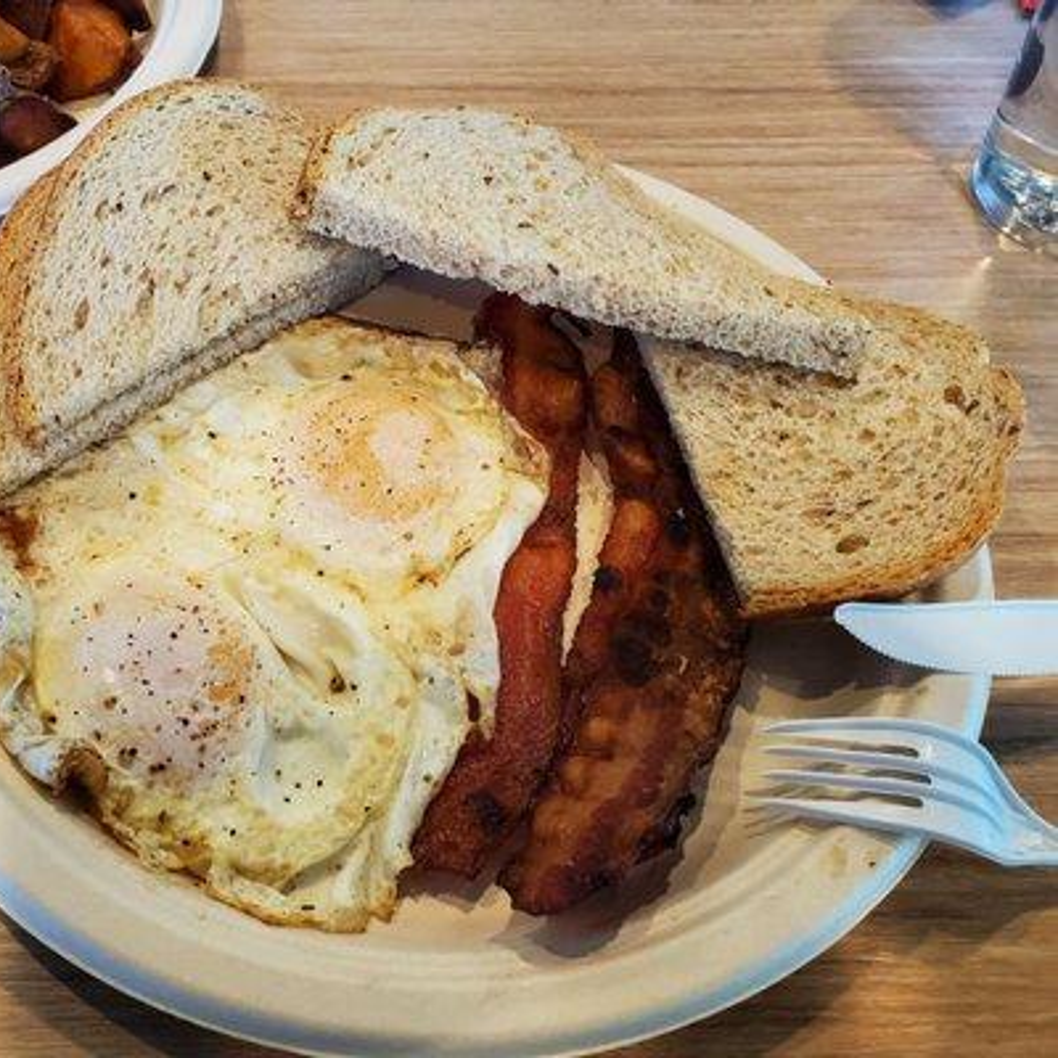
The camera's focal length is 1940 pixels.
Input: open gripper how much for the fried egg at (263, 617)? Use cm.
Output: 10.4
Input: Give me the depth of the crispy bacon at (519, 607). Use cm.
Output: 42.3
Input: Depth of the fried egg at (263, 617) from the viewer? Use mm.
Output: 418
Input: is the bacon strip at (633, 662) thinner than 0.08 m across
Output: yes
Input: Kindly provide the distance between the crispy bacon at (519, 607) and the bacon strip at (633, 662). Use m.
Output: 0.032
